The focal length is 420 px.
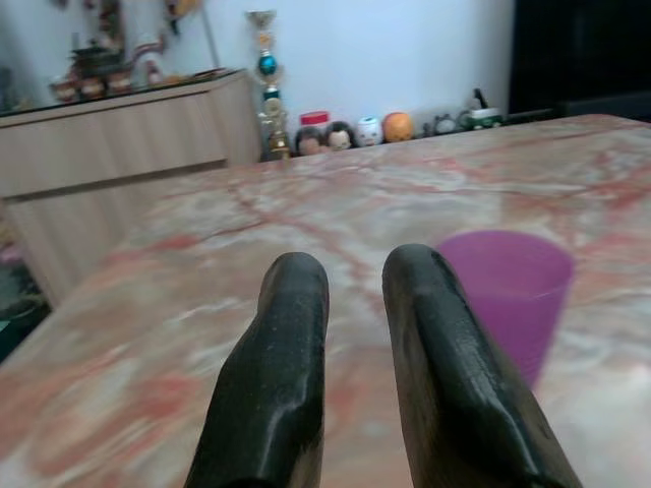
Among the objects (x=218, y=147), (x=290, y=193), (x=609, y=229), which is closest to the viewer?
(x=609, y=229)

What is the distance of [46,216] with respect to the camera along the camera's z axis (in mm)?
1001

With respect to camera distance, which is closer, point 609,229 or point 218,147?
point 609,229

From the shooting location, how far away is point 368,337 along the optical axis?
0.309 meters

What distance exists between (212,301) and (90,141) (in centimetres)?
73.5

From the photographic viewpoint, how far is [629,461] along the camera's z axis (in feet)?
0.653

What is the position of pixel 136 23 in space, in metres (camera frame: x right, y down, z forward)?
(-0.528, -0.599, 1.112)

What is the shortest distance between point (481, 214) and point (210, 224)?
14.18 inches

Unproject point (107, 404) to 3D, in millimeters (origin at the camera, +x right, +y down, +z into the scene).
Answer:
(-157, 114, 287)

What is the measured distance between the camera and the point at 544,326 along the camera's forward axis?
0.681 ft

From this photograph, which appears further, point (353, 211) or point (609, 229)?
point (353, 211)

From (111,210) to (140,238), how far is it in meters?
0.515

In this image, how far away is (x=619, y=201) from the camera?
458 mm

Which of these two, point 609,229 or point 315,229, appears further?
point 315,229

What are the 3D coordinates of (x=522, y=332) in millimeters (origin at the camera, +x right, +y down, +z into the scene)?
(96, 45, 205)

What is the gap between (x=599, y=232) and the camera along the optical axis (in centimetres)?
40.0

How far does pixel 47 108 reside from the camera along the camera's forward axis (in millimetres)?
887

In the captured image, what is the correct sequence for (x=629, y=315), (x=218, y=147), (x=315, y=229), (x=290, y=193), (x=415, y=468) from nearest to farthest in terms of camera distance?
(x=415, y=468), (x=629, y=315), (x=315, y=229), (x=290, y=193), (x=218, y=147)

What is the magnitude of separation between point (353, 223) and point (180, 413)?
0.302 m

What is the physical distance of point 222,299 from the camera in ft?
1.279

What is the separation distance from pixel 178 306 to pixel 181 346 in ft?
0.220

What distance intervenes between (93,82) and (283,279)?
3.428 feet

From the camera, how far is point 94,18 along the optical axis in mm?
1139
